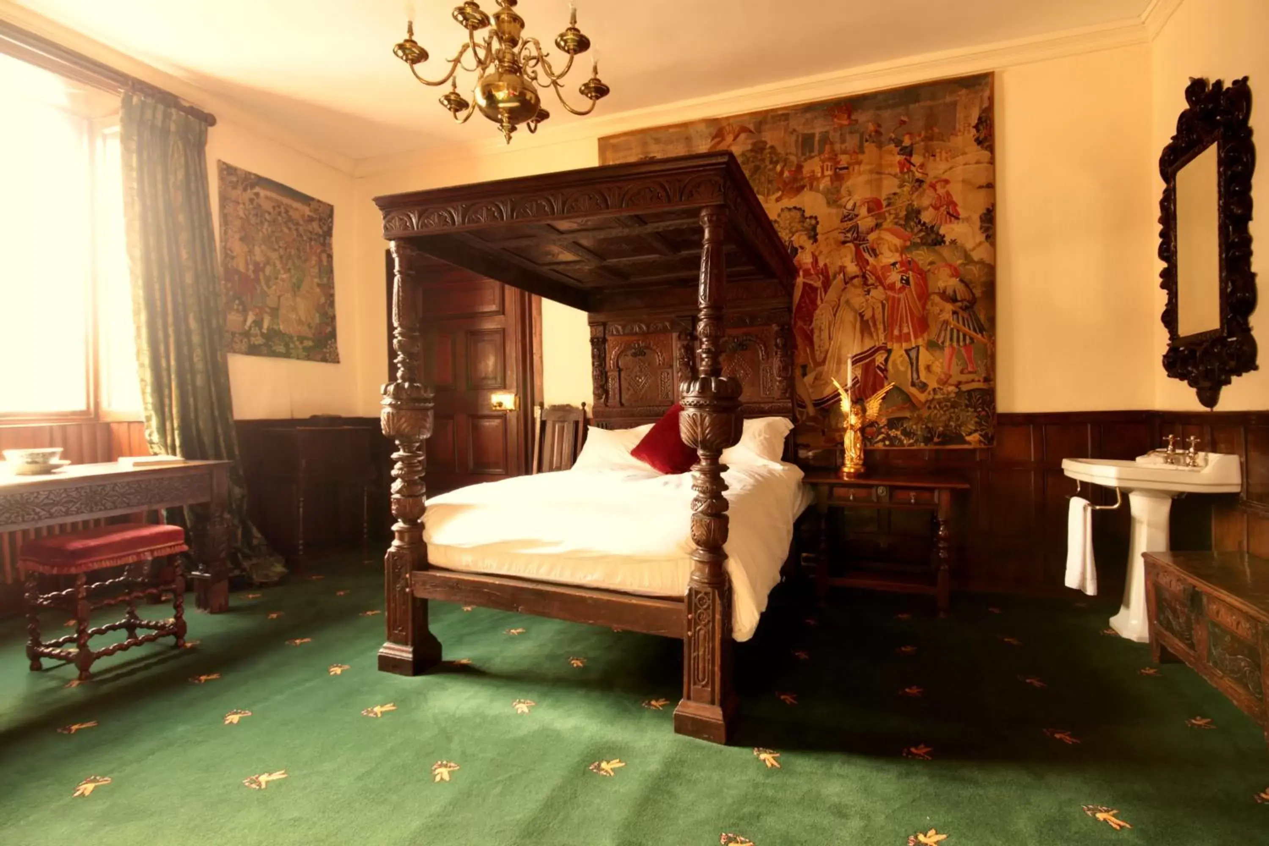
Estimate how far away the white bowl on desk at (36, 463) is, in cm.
314.6
